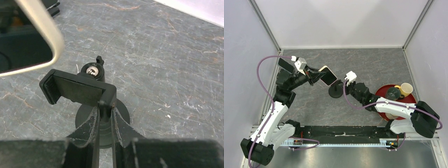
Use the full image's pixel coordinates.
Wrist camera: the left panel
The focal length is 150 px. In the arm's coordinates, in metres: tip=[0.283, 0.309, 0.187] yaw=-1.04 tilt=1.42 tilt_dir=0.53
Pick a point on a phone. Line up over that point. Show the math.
Phone: pixel (7, 54)
Spot straight below the gripper: (106, 111)
Error right in the picture ≈ -0.058 m
Error up in the picture ≈ 0.008 m
Picture right, in the arm's axes = (cos(yaw), sin(yaw)) = (cos(-1.04), sin(-1.04)) = (0.506, -0.862)
Picture up, in the arm's axes = (-sin(yaw), cos(yaw)) = (0.862, 0.506)
Move = error right × picture right + error up × picture up = -0.058 × (0.506, -0.862) + 0.008 × (0.862, 0.506) = (-0.022, 0.054) m
Goal = tip + move = (0.283, 0.309) + (-0.022, 0.054) = (0.261, 0.363) m
Distance to move = √((-0.022)² + 0.054²) = 0.058 m
Lined up before moving (within 0.02 m)? 0.058 ≥ 0.02, so no
